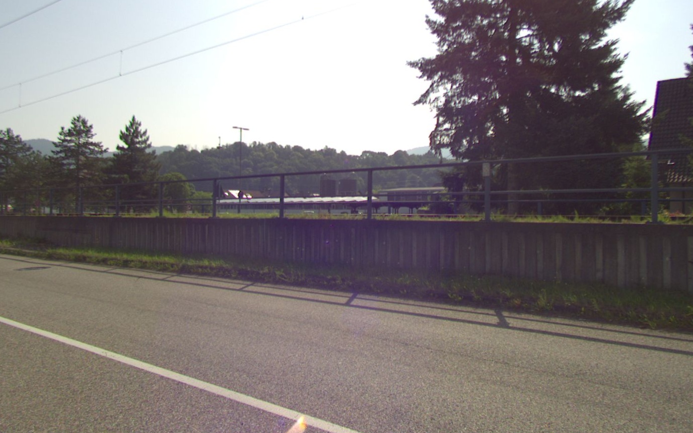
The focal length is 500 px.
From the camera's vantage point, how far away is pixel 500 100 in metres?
23.6

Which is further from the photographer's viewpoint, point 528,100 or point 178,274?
point 528,100

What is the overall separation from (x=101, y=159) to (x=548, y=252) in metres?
60.1

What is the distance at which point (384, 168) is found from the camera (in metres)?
9.55

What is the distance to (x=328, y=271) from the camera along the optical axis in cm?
958

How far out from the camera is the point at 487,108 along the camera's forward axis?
23.6 meters

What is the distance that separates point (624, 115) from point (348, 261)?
1745 centimetres

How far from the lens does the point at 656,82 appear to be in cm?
3255

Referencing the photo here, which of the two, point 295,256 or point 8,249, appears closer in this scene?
point 295,256

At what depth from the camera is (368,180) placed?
9.77m

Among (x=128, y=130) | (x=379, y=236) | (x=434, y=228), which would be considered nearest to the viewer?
(x=434, y=228)

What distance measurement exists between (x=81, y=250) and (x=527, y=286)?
12.9 meters

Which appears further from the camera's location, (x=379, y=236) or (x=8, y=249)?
(x=8, y=249)

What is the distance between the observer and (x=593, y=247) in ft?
24.1

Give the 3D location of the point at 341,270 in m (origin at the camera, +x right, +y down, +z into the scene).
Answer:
(-0.10, 0.97, 9.42)

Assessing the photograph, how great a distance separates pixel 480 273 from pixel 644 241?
2.33 metres

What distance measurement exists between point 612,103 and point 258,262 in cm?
2026

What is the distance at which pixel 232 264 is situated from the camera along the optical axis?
10.7 m

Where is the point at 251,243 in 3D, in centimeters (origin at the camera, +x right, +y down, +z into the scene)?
(-218, 60, 1145)

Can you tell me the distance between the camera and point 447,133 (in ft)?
86.3

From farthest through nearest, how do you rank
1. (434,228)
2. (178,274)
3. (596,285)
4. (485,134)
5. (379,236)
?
(485,134) → (178,274) → (379,236) → (434,228) → (596,285)

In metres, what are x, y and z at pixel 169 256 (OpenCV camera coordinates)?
(-4.47, 0.98, 12.57)

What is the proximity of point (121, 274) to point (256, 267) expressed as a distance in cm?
338
